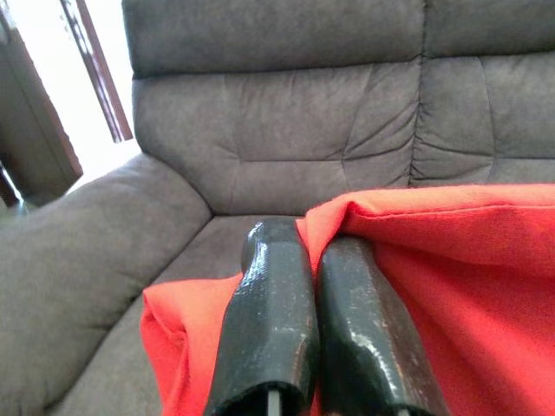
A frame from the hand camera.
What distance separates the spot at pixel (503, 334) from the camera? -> about 86 millimeters
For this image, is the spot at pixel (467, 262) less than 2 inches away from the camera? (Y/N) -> N
